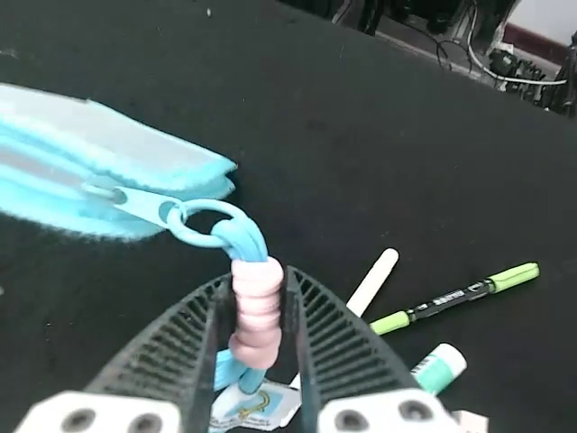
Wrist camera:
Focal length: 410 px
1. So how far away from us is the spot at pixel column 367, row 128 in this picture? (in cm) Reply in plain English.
I'd say 33.7 cm.
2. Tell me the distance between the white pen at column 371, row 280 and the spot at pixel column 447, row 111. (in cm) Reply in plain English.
Best guess: 16.8 cm.
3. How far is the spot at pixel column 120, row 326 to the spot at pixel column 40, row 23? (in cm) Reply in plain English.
Estimated: 28.3 cm.
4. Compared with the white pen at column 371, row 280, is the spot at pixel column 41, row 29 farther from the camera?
yes
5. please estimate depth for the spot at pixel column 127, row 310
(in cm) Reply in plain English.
Depth: 26.7 cm.
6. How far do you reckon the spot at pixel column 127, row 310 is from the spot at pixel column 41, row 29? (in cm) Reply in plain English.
Estimated: 26.7 cm.
